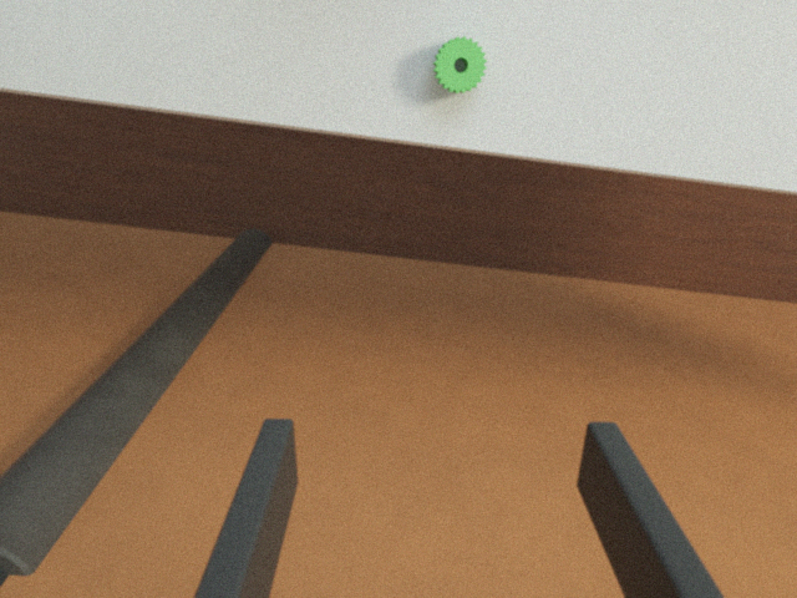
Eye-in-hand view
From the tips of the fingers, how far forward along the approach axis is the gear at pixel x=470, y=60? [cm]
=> About 21.0 cm.
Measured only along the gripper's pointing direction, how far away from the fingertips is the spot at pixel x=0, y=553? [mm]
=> 187 mm in the pointing direction.
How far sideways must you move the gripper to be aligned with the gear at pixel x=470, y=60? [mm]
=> Estimate: 28 mm to the right.
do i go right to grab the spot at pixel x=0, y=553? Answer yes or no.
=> No
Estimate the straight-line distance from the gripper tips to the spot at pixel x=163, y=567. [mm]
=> Roughly 399 mm.
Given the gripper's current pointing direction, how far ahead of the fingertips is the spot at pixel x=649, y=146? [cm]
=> 22.5 cm.
